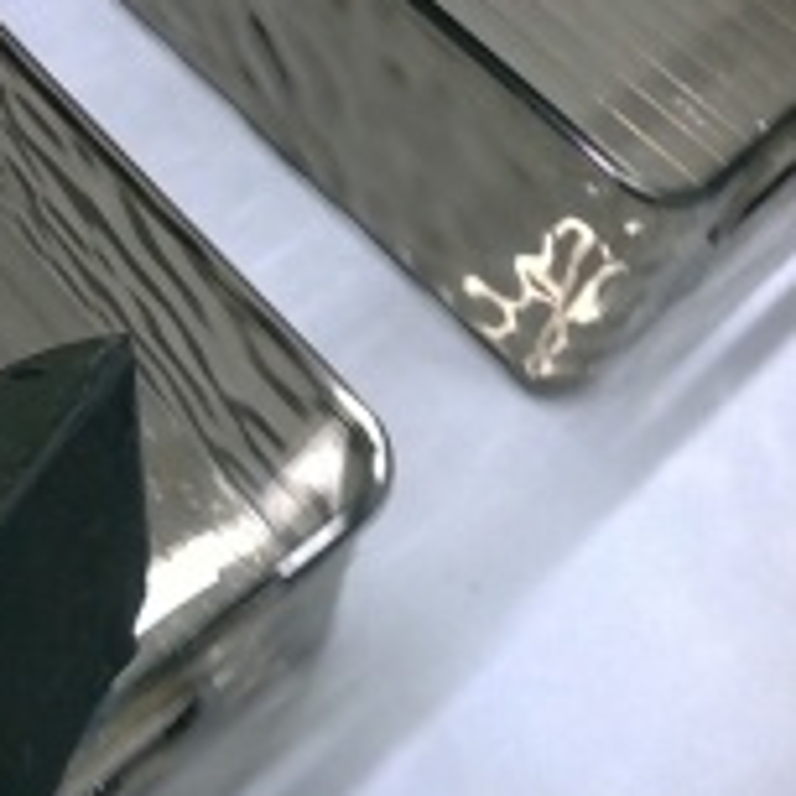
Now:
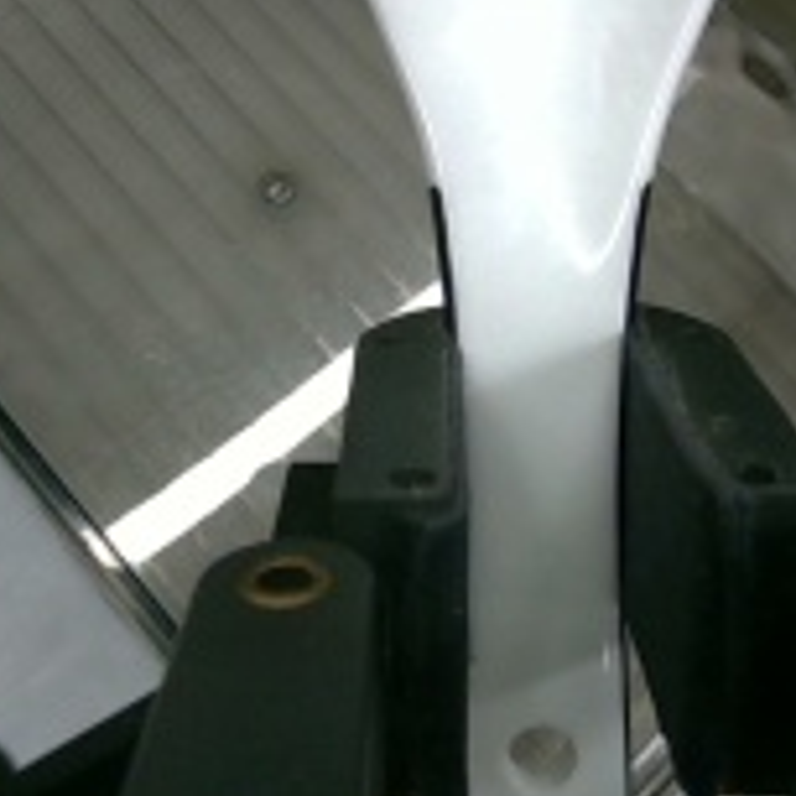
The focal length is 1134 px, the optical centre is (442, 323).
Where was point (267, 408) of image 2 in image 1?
hidden
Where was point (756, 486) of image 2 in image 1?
on the gripper
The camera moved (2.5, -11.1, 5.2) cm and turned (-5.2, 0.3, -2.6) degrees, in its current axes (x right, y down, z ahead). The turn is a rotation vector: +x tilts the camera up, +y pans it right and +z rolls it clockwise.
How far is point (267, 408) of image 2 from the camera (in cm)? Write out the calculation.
Match in image 1: hidden, so can't triangulate
Depth: about 21.8 cm
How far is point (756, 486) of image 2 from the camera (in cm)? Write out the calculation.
Match in image 1: it moves with the camera, so can't triangulate
Depth: about 7.3 cm
